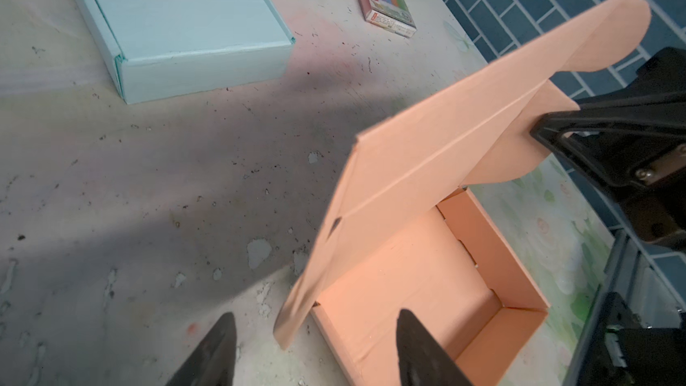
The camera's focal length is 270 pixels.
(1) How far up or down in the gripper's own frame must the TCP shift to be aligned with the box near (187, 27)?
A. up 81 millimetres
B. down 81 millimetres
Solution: A
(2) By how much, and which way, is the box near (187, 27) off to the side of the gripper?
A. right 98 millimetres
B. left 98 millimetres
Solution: B
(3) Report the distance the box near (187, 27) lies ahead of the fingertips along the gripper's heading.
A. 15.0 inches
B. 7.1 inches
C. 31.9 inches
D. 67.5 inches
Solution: B
